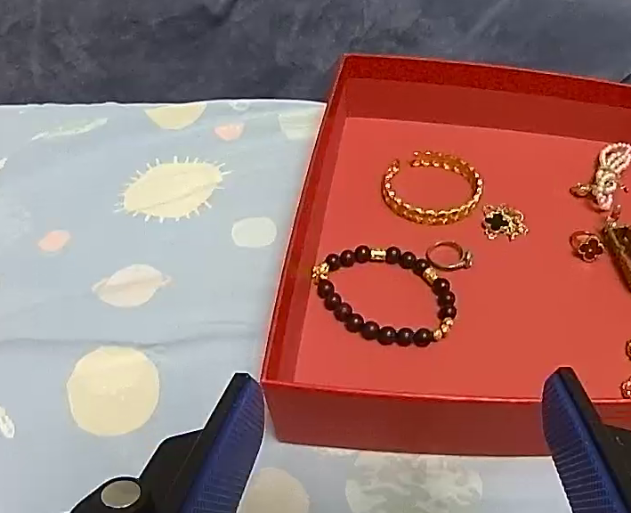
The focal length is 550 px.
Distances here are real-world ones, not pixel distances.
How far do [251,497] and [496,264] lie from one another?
0.17 meters

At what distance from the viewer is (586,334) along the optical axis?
0.24 m

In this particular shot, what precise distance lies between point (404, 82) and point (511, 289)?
16.1cm

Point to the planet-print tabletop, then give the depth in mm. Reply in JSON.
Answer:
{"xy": [47, 272], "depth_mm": 282}

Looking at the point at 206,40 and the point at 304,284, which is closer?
the point at 304,284

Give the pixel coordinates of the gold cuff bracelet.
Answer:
[434,189]

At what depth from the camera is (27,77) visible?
833 millimetres

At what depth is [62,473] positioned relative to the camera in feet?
0.68

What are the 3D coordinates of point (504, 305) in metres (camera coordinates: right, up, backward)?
(0.093, -0.025, -0.261)

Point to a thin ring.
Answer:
[449, 256]

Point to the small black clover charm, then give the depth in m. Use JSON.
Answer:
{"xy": [503, 223], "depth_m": 0.294}

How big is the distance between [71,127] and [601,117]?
38.2cm

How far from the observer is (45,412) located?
0.741 ft

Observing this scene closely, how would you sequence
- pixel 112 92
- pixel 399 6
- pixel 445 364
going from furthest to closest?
1. pixel 112 92
2. pixel 399 6
3. pixel 445 364

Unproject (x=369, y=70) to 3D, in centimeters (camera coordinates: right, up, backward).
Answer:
(3.3, 12.2, -34.7)

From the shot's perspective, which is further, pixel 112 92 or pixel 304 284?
pixel 112 92

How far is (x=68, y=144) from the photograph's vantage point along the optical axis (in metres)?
0.36

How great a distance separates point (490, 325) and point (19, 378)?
23.2 centimetres

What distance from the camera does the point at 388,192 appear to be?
1.017ft

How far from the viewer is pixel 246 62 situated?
2.573 ft

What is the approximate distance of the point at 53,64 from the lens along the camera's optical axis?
2.678 feet

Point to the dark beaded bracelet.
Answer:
(387,296)
